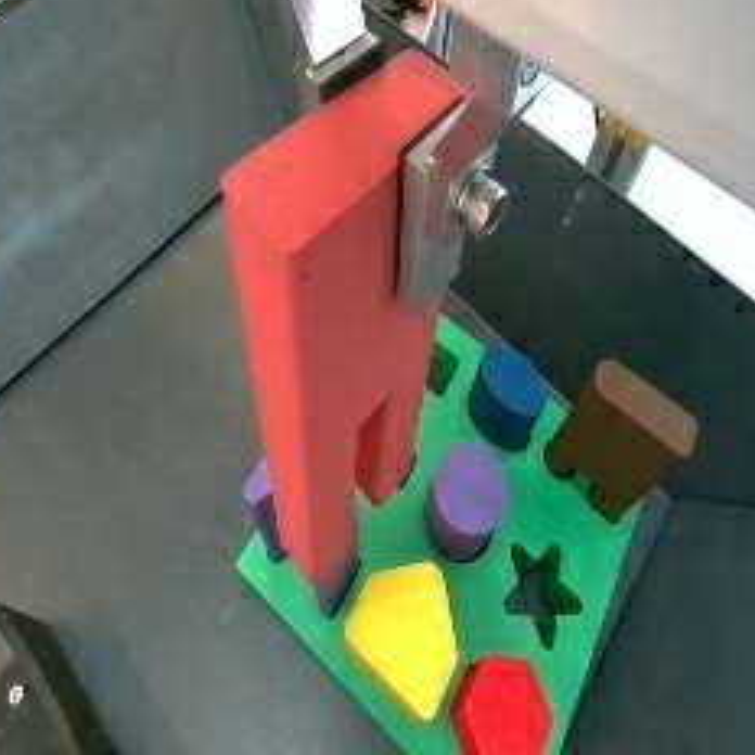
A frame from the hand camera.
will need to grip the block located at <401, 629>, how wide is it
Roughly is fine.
6 centimetres
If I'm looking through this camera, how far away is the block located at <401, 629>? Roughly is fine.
30 centimetres from the camera.
